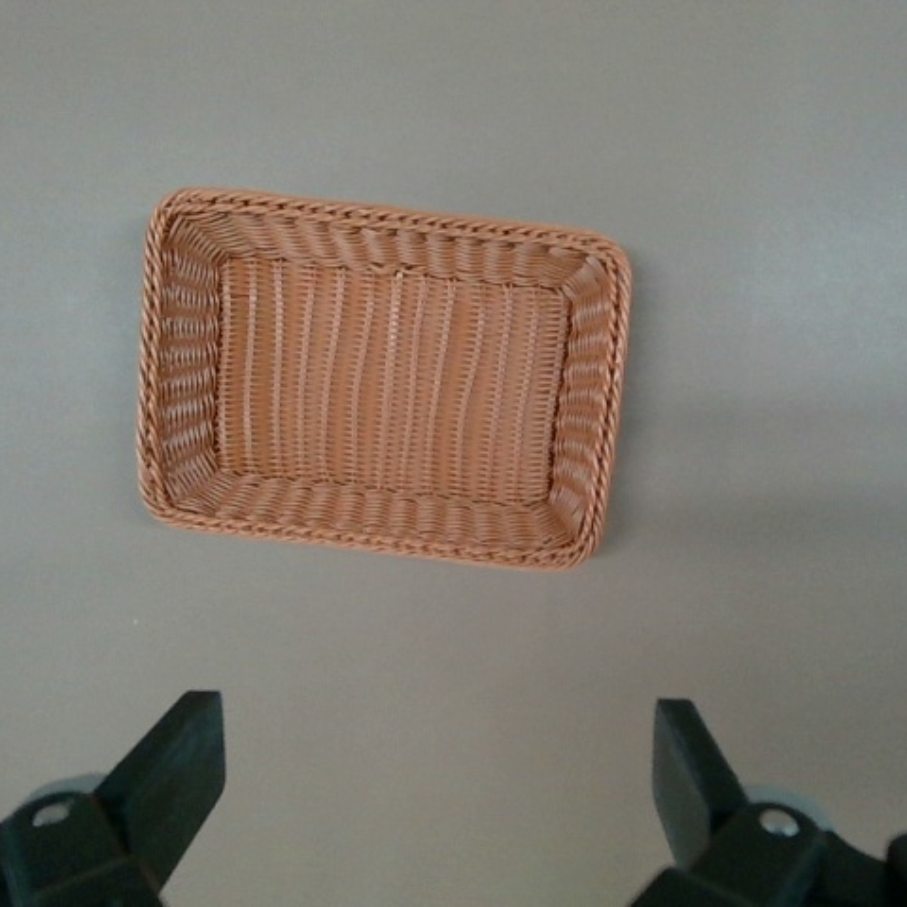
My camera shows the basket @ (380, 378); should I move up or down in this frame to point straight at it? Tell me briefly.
Up, in its own frame.
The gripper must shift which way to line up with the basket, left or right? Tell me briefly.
left
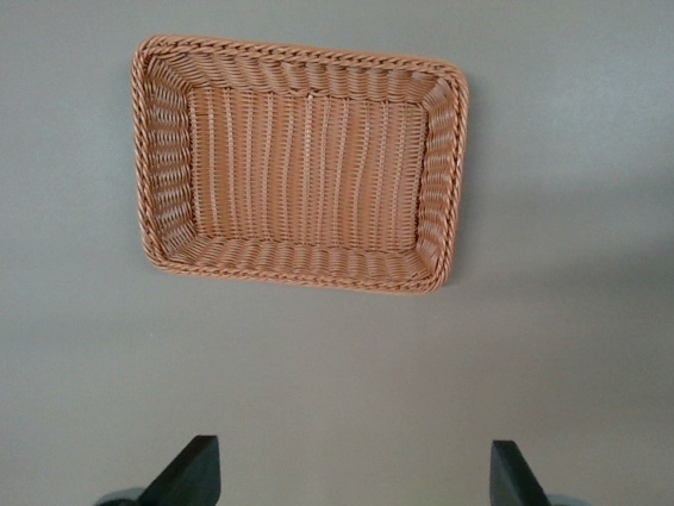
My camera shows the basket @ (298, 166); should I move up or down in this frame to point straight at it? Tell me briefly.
Up, in its own frame.
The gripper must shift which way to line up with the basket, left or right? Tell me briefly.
left
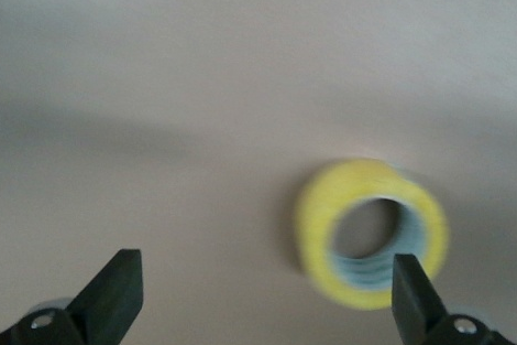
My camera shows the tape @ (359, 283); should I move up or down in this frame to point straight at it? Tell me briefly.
Down, in its own frame.
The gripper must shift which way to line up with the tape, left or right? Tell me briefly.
right
